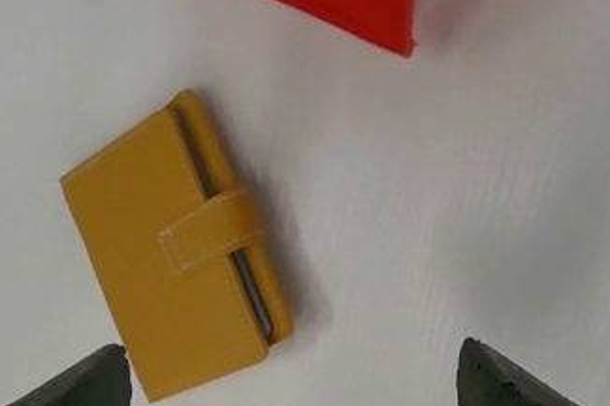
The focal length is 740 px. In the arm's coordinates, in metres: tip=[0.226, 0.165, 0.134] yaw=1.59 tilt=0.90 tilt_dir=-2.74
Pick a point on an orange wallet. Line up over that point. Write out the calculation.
Orange wallet: at (155, 262)
Where the gripper would land: (446, 297)
Offset right in the image ≈ -0.114 m
Offset up in the image ≈ 0.009 m
Image right, in the arm's axes = (cos(yaw), sin(yaw)) = (cos(1.59), sin(1.59)) = (-0.019, 1.000)
Image up, in the arm's axes = (-sin(yaw), cos(yaw)) = (-1.000, -0.019)
Move = offset right × image right + offset up × image up = -0.114 × (-0.019, 1.000) + 0.009 × (-1.000, -0.019) = (-0.007, -0.114) m
Target = tip + move = (0.226, 0.165) + (-0.007, -0.114) = (0.219, 0.051) m
Distance to move = √((-0.007)² + (-0.114)²) = 0.114 m
Lined up before the move (within 0.02 m)? 0.114 ≥ 0.02, so no
